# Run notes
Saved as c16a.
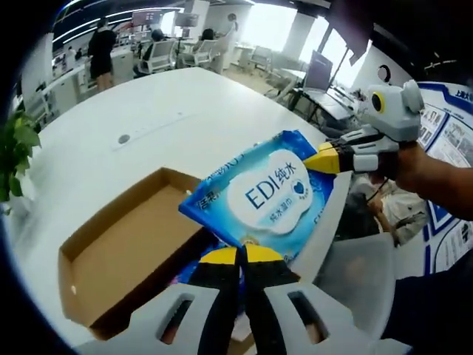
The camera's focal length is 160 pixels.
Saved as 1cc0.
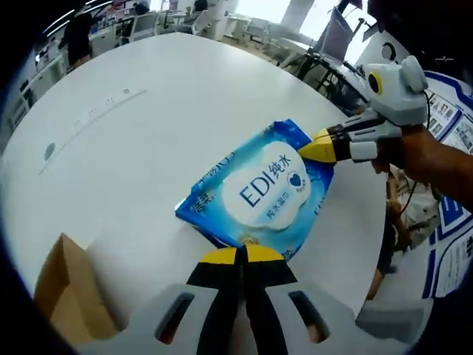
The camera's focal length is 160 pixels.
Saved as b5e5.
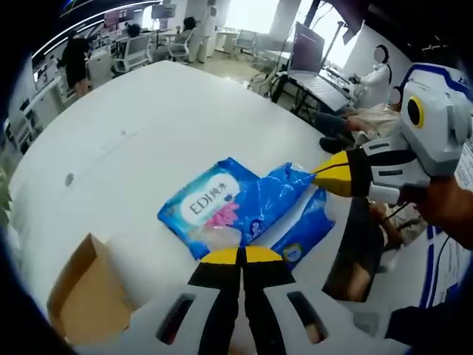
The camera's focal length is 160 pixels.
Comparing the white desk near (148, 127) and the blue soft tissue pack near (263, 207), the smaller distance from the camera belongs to the blue soft tissue pack.
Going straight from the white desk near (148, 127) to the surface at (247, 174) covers 0.30 m.
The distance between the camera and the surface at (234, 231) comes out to 0.12 m.
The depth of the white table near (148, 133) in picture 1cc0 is 0.19 m.
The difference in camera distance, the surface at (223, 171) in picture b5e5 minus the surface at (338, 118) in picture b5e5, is -0.96 m.
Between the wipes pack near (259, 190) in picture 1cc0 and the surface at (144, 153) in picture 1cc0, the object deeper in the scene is the surface at (144, 153) in picture 1cc0.
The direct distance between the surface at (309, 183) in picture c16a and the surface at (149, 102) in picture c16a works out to 0.63 m.
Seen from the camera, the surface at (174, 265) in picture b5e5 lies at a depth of 0.21 m.
